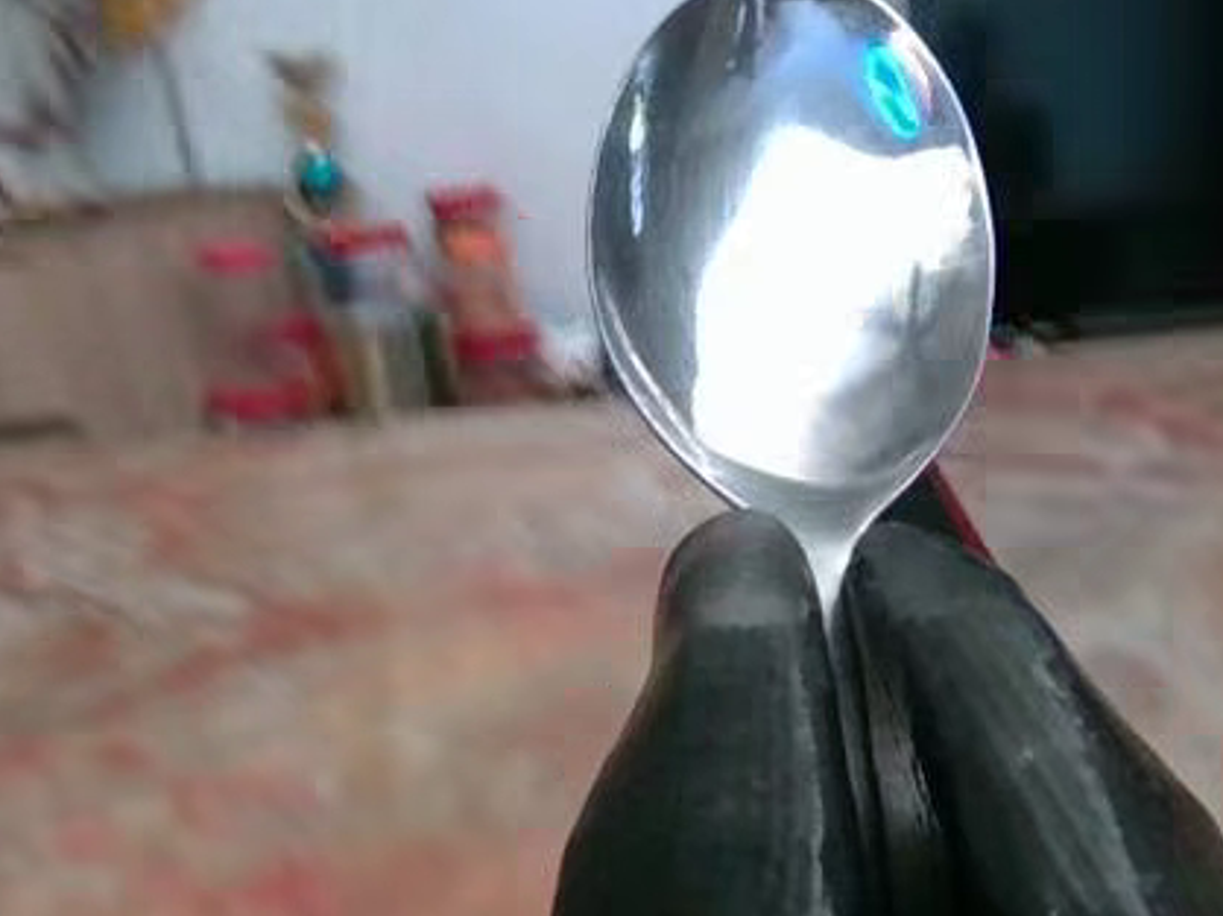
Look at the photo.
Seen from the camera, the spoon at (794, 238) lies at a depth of 117 mm.
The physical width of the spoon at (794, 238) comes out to 46 mm.
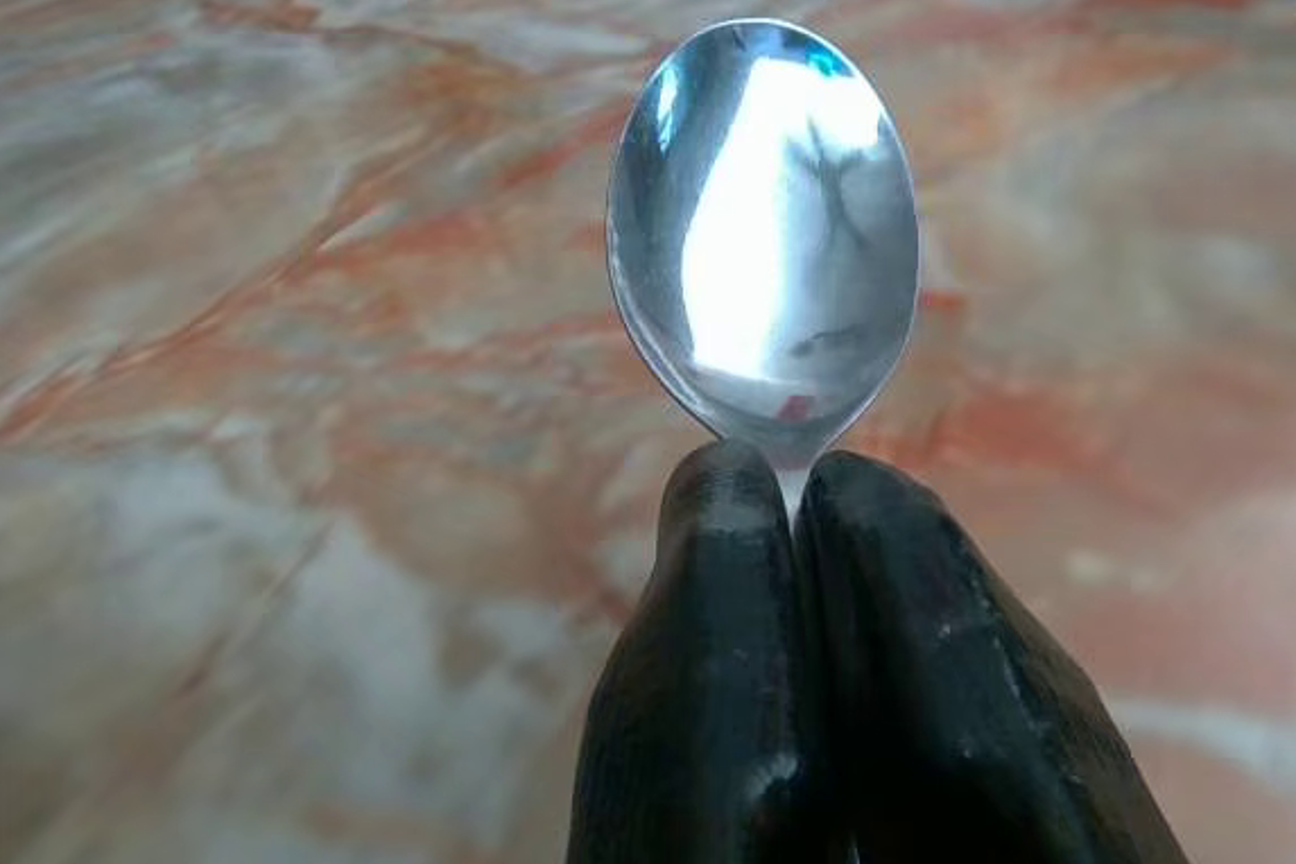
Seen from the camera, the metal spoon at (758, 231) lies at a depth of 118 mm.
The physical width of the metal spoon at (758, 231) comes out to 48 mm.
